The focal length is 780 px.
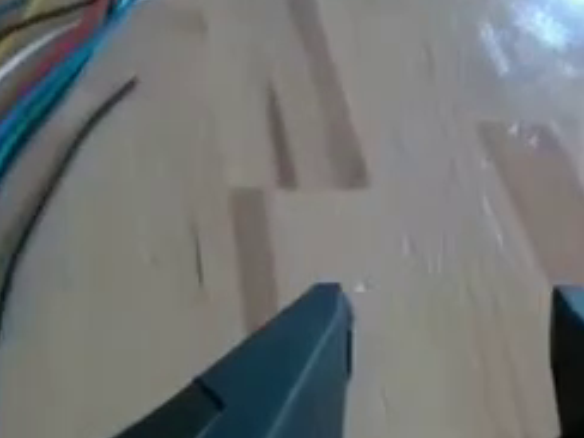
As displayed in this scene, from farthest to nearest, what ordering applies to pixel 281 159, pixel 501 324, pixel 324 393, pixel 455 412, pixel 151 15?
pixel 151 15 → pixel 281 159 → pixel 501 324 → pixel 455 412 → pixel 324 393

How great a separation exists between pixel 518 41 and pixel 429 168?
0.102 meters

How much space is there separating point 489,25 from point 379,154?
4.31 inches

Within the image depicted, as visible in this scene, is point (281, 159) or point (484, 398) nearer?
point (484, 398)

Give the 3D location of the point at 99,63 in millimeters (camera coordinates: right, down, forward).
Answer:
(-61, -50, 256)

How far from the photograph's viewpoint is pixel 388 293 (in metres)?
0.205

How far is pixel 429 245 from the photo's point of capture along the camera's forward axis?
22.0 cm

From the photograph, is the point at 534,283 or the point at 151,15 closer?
the point at 534,283

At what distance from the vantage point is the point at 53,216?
20.7cm

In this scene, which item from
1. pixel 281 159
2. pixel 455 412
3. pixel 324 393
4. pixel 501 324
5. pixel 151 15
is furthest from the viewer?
pixel 151 15

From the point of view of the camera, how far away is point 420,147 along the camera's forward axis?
0.826ft

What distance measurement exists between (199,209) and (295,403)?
15.0cm

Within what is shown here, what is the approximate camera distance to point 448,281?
0.693 feet

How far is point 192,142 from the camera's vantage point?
23.5cm

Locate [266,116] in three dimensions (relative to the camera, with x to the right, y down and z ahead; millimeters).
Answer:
(-7, -33, 250)

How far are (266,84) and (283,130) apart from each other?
0.023 meters

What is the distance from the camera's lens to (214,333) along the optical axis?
0.188 metres

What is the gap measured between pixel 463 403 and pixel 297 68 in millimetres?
136

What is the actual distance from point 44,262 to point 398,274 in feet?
0.295

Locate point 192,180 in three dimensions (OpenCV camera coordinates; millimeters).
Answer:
(-27, -11, 224)

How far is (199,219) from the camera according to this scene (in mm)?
214

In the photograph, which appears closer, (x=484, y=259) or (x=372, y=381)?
(x=372, y=381)

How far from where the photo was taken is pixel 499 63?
0.297 metres
